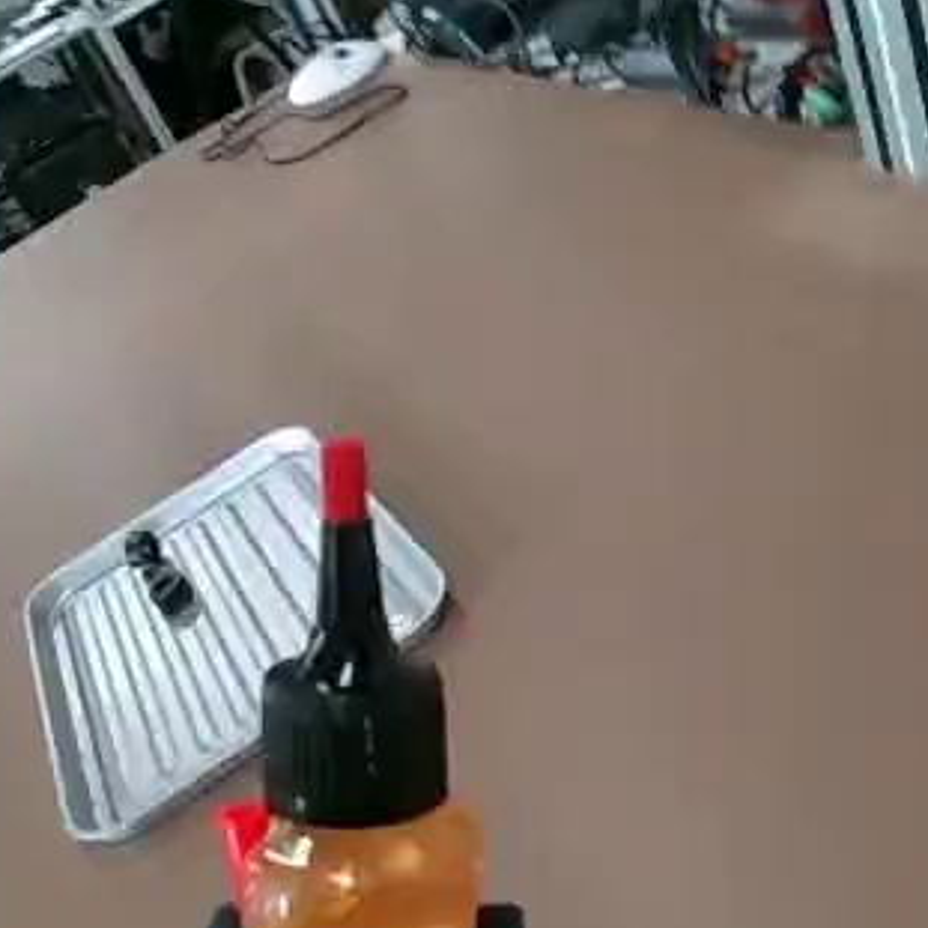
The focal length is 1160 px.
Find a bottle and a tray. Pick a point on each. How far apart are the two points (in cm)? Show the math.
Bottle: at (359, 893), depth ≈ 12.3 cm
Tray: at (147, 699), depth ≈ 56.1 cm
Difference across the image ≈ 13.8 cm
Depth difference = 56.1 - 12.3 = 43.8 cm
Straight-line distance = √(difference across the image² + depth difference²) = √(13.8² + 43.8²) = 45.9 cm
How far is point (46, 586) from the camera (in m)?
0.681
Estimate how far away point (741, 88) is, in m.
0.867
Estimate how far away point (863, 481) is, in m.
0.467
